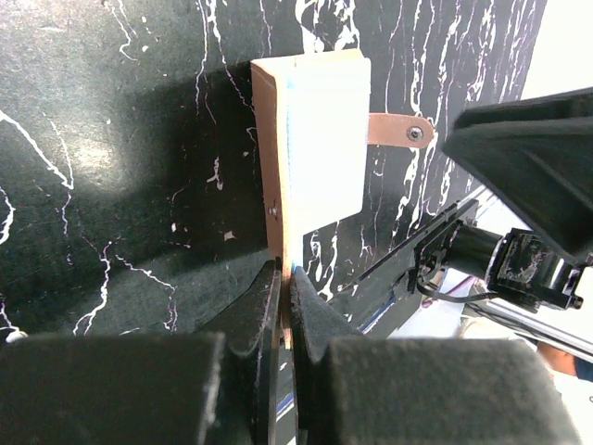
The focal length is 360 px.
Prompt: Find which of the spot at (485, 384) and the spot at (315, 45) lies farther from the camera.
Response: the spot at (315, 45)

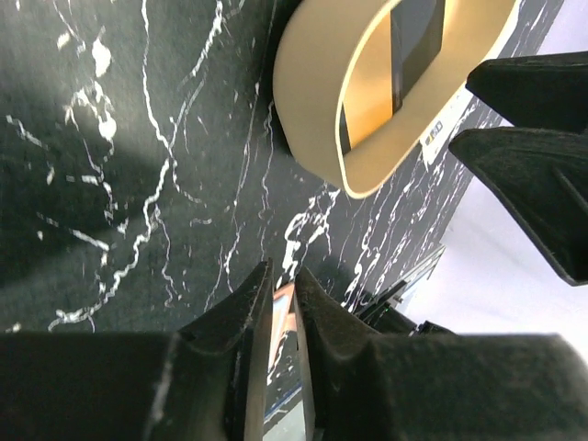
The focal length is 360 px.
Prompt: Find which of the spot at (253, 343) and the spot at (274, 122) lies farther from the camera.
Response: the spot at (274, 122)

